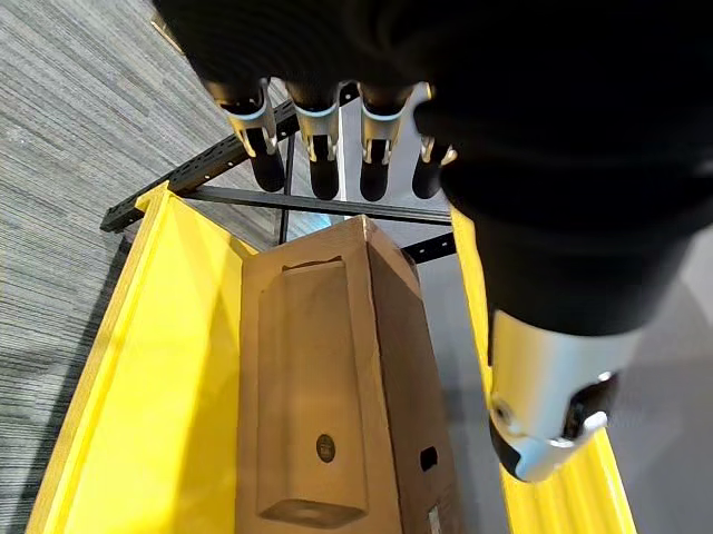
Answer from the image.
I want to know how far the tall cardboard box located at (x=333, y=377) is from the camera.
463 mm
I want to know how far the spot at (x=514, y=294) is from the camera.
71 mm
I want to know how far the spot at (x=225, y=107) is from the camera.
113 mm
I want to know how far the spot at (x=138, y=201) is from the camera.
589 mm
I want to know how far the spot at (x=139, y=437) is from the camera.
390 mm
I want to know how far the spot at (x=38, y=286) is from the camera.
495 mm
